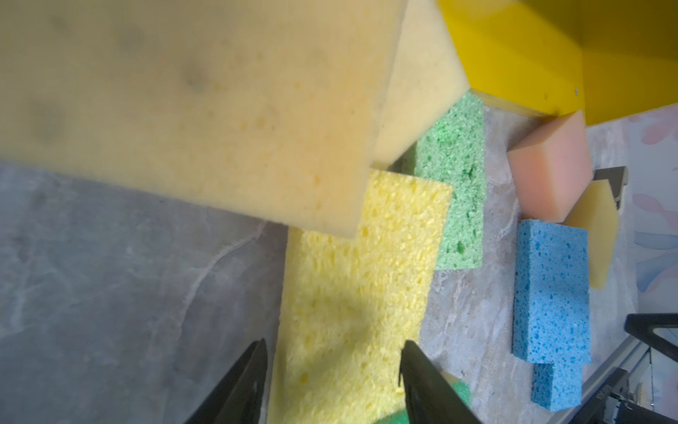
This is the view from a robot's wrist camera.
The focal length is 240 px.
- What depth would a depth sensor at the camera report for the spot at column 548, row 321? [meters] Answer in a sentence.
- The depth is 0.217 m.
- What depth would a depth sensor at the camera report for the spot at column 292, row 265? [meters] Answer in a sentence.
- The depth is 0.090 m.
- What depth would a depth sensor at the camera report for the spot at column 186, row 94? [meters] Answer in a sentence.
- The depth is 0.060 m.
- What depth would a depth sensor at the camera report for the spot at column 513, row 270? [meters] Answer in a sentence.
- The depth is 0.226 m.
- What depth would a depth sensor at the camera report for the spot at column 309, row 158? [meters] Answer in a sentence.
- The depth is 0.064 m.
